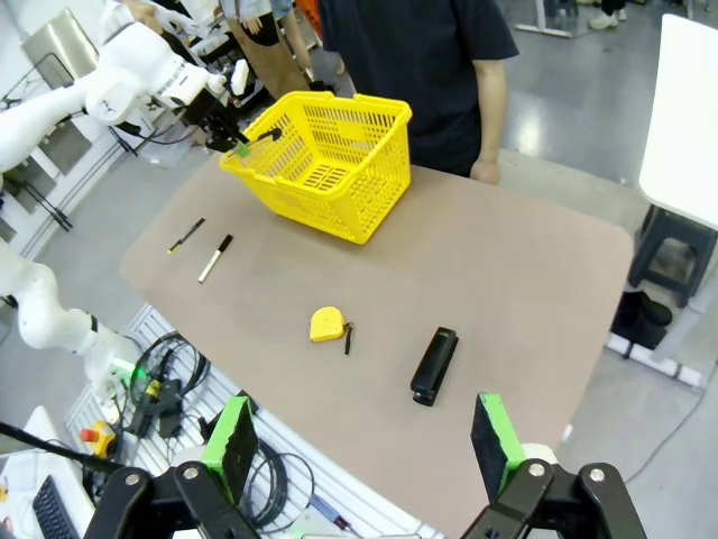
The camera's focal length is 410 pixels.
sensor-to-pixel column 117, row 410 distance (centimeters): 92.5
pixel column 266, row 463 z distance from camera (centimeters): 76.6
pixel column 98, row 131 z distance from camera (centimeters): 361.0
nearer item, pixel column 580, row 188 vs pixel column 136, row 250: pixel column 136, row 250
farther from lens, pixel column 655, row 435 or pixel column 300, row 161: pixel column 655, row 435
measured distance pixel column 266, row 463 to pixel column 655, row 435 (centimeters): 131.9
